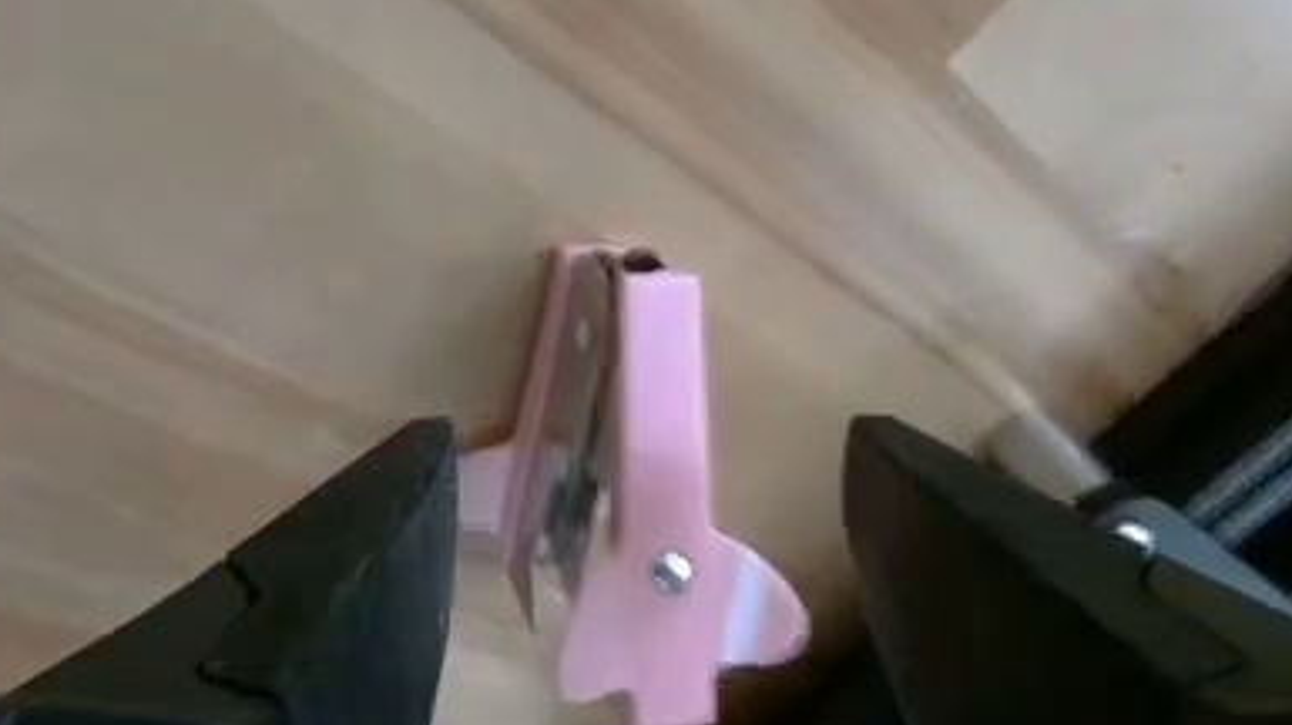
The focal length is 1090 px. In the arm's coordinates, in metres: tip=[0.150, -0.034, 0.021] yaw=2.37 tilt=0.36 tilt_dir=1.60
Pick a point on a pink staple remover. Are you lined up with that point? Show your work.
Pink staple remover: pixel (585, 491)
Going straight down, the gripper lands at: (606, 322)
Offset right in the picture: about -0.004 m
Offset up in the picture: about -0.020 m
Picture right, in the arm's axes = (cos(yaw), sin(yaw)) = (cos(2.37), sin(2.37)) = (-0.717, 0.697)
Picture up, in the arm's axes = (-sin(yaw), cos(yaw)) = (-0.697, -0.717)
Move = offset right * picture right + offset up * picture up = -0.004 * (-0.717, 0.697) + (-0.020) * (-0.697, -0.717) = (0.017, 0.012) m
New position = tip + move = (0.150, -0.034) + (0.017, 0.012) = (0.167, -0.022) m
Length of the move = sqrt(0.017^2 + 0.012^2) = 0.021 m
Lined up (within 0.02 m)? 0.021 >= 0.02, so no
